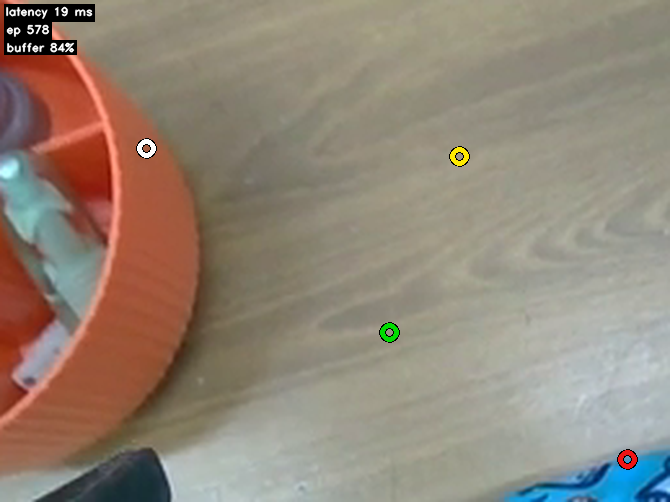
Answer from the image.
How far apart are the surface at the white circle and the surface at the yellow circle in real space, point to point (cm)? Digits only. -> 11.4
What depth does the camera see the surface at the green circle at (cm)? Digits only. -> 36.7
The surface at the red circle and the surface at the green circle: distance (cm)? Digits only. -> 9.6
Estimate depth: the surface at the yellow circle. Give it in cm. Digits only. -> 37.7
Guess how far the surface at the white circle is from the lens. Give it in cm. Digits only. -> 32.6
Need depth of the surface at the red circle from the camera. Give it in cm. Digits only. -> 33.9
